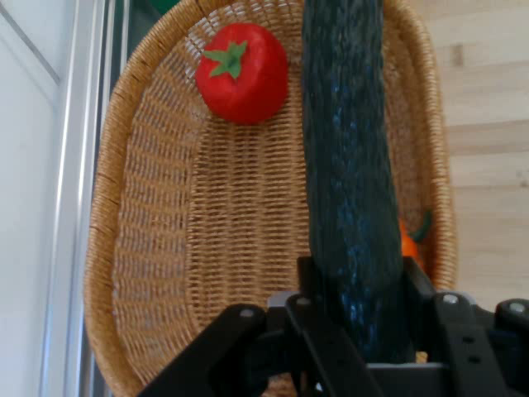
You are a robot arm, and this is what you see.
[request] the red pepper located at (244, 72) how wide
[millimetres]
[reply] 74 mm or so.
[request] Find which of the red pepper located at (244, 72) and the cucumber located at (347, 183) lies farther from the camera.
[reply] That's the red pepper.
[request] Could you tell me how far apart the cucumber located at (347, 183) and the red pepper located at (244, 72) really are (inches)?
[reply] It's about 9.8 in.
